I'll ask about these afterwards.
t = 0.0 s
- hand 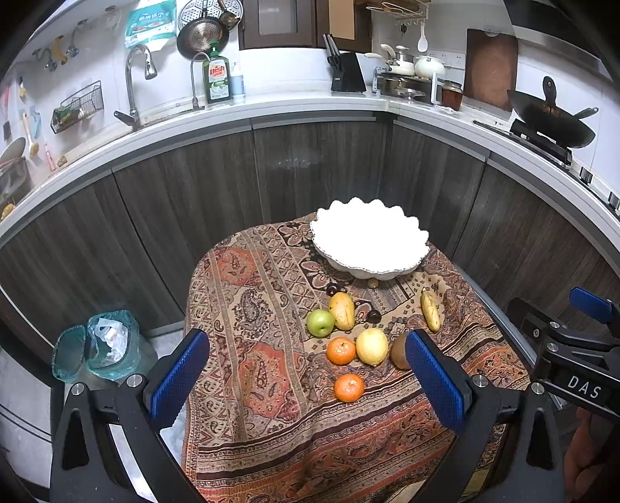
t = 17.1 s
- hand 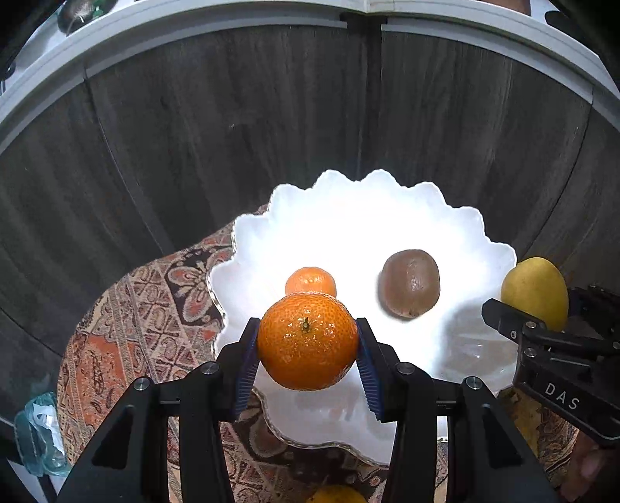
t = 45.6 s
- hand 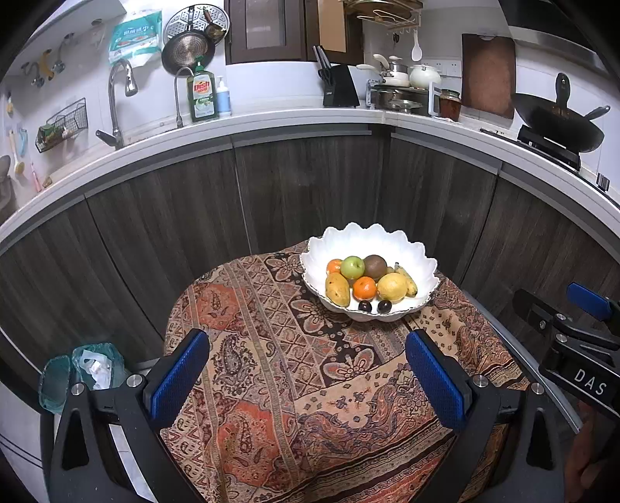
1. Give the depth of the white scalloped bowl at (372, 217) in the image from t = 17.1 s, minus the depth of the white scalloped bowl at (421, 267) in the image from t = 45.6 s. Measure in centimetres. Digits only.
-20.9
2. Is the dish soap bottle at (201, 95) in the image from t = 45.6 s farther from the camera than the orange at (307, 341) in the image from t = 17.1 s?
yes
